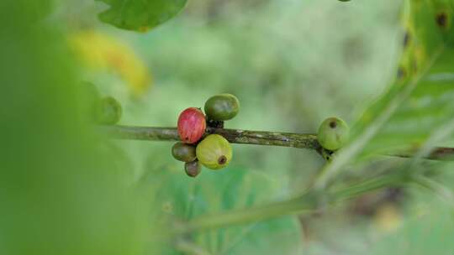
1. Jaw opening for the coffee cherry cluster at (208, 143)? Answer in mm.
22 mm
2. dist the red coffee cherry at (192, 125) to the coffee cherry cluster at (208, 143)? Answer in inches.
0.4 in
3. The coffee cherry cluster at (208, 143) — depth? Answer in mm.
299 mm
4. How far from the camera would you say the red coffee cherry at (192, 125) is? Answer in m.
0.304 m
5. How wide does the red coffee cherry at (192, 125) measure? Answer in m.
0.010 m
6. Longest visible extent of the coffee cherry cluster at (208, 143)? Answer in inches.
1.3 in
